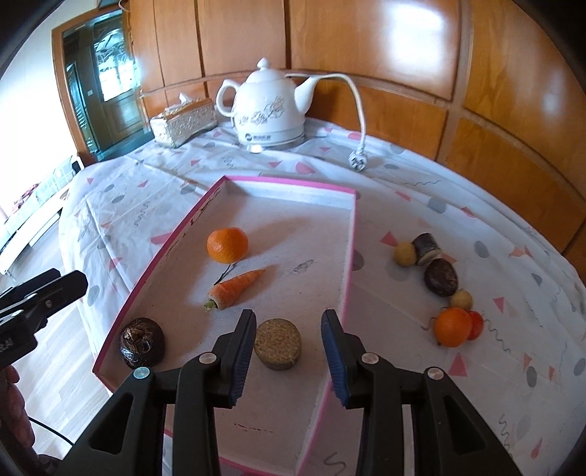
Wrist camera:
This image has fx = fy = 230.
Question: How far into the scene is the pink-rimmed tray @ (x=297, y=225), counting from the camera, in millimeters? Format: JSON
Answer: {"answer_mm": 266}

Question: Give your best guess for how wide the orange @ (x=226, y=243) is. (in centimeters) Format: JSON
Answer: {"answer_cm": 4}

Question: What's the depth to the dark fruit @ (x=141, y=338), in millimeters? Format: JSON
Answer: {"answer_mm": 152}

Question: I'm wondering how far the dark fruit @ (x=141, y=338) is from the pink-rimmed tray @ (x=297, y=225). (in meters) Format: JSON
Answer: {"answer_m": 0.21}

